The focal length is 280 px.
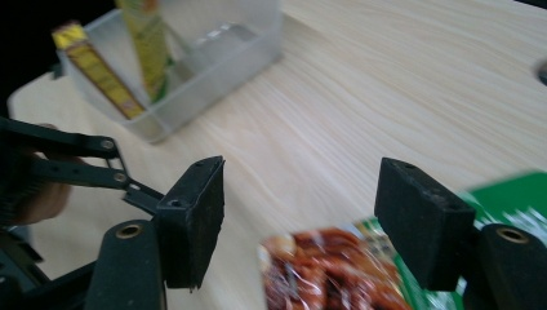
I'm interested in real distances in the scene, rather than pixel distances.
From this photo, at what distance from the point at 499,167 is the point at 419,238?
0.723 ft

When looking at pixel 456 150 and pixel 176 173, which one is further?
pixel 176 173

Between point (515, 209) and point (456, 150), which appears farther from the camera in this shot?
point (456, 150)

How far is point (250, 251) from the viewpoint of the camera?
240 mm

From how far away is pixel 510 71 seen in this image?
0.283m

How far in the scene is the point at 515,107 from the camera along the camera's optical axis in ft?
0.854

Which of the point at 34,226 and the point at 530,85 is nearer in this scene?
the point at 530,85

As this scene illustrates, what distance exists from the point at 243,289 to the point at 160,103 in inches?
7.85

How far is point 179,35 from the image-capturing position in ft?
1.317

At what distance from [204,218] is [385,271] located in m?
0.171

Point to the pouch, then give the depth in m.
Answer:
(336, 271), 0.206 m

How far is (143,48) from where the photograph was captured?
0.896ft

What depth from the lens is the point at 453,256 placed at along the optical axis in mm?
68

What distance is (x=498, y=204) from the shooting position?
0.684 ft

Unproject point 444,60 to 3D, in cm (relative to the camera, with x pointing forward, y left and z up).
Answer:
(31.0, -19.0, 10.6)

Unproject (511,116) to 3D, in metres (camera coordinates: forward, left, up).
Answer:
(0.256, -0.219, 0.035)

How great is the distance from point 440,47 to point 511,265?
1.109 feet

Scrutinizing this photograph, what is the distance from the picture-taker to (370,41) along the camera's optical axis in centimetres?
35.1
